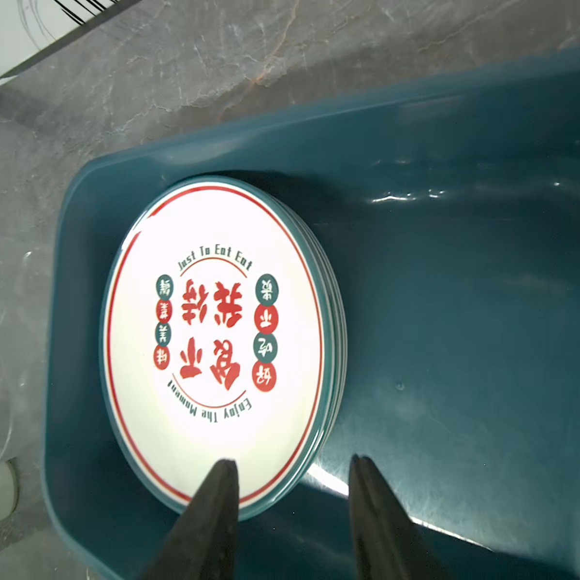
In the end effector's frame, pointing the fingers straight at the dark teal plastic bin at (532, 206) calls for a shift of 12.3 cm to the right and 4.8 cm up.
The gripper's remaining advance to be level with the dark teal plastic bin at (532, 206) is 9.9 cm.
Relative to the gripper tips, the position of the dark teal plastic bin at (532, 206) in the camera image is higher.
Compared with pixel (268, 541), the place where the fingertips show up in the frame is higher.
